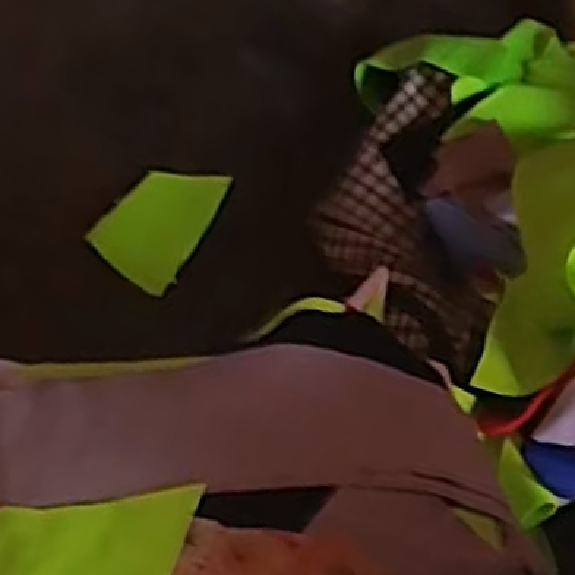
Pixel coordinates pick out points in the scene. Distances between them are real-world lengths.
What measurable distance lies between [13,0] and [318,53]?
31.9cm

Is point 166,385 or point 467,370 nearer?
point 166,385

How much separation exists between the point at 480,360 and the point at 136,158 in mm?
473

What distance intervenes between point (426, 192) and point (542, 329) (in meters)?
0.19

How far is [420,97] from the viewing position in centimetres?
103.5

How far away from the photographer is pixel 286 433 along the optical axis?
0.62 m

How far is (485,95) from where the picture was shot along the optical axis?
1.03 m

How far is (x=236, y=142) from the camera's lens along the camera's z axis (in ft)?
3.78

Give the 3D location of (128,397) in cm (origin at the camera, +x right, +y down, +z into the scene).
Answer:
(-9.4, 6.5, 63.4)

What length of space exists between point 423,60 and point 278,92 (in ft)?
0.58

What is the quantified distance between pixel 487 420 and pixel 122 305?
421mm

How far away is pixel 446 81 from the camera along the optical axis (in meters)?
1.04

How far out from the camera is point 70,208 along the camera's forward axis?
3.698 feet

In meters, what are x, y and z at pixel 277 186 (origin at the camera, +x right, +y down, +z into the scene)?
(-0.010, -0.104, 1.159)

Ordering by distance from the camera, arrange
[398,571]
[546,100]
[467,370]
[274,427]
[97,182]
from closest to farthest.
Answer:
[398,571] < [274,427] < [467,370] < [546,100] < [97,182]

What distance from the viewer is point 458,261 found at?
0.93m

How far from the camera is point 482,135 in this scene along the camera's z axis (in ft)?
3.21

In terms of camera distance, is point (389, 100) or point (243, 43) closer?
point (389, 100)

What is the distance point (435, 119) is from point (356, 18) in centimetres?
20.3

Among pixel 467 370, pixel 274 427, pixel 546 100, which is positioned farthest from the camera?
pixel 546 100

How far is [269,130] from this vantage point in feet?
3.79

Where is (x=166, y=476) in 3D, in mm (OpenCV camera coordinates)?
(-70, 109, 616)
